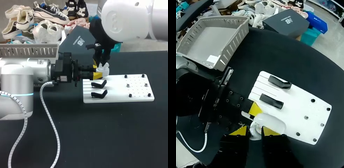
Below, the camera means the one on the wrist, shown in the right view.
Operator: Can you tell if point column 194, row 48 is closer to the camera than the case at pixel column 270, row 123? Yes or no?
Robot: no
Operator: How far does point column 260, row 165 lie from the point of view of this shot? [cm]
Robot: roughly 23.2 centimetres
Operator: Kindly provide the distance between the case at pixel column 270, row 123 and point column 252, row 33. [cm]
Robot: roughly 36.5 centimetres
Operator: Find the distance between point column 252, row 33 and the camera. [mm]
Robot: roughly 345 millimetres
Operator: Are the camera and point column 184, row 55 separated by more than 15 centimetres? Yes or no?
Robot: yes
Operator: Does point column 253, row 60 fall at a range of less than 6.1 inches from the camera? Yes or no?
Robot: no
